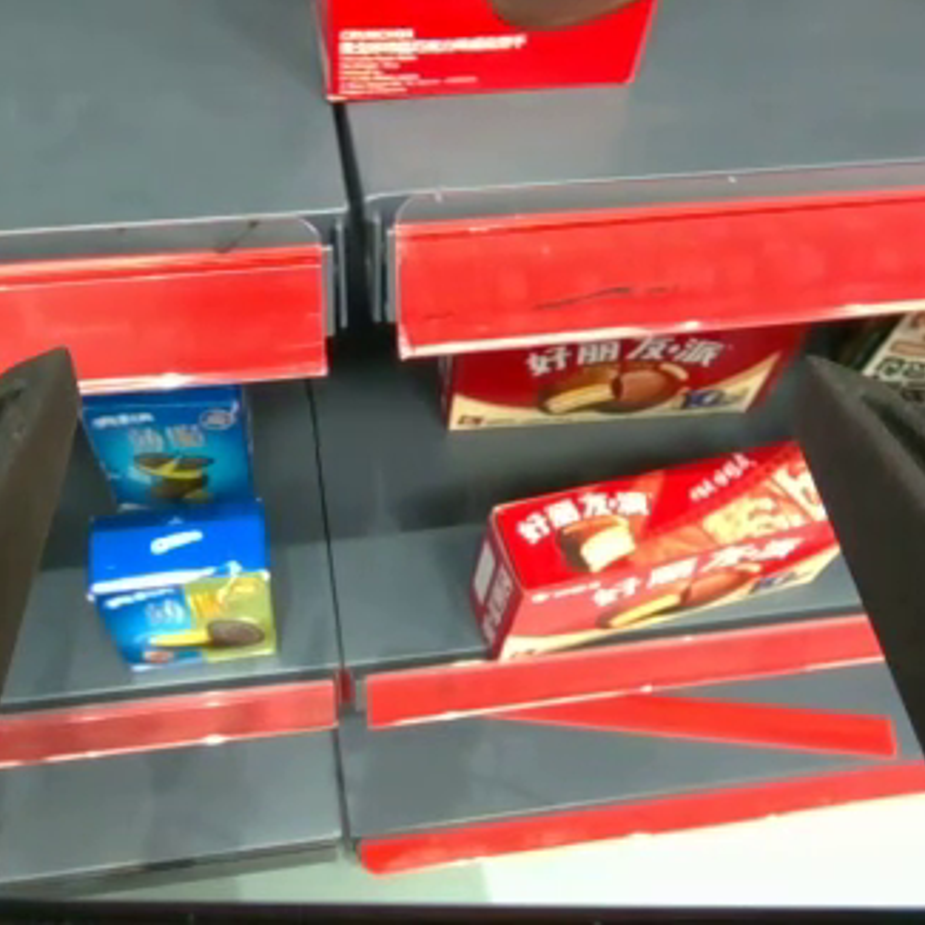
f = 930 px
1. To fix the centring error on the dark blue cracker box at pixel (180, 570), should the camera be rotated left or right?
Left.
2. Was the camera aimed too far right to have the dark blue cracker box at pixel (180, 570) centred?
Yes.
